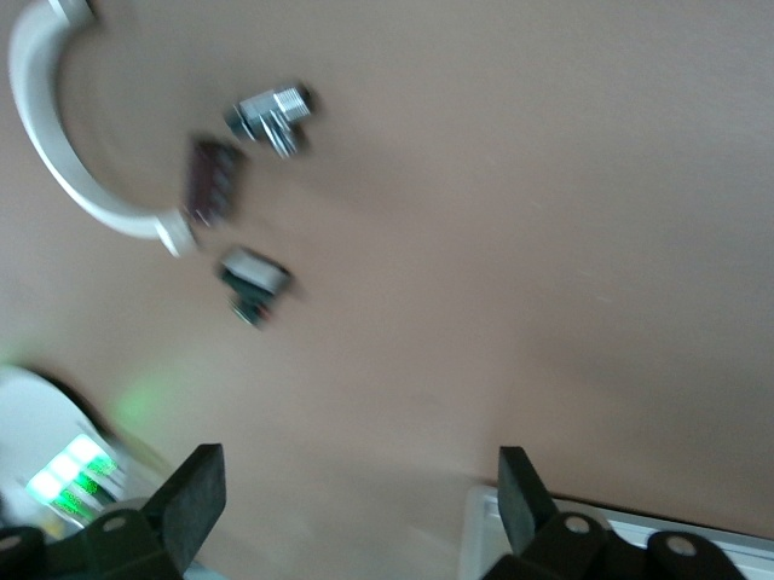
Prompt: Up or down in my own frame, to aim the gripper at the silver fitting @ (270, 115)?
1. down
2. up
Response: 2.

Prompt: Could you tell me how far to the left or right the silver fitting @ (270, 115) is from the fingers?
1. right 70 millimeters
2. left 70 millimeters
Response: 2.

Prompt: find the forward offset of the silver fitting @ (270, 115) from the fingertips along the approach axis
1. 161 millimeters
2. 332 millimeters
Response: 1.

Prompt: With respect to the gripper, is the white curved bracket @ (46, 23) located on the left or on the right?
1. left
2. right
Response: 1.

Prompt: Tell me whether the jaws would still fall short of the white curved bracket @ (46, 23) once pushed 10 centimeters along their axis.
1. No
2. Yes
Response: 2.

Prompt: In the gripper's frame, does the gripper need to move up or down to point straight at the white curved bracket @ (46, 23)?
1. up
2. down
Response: 1.

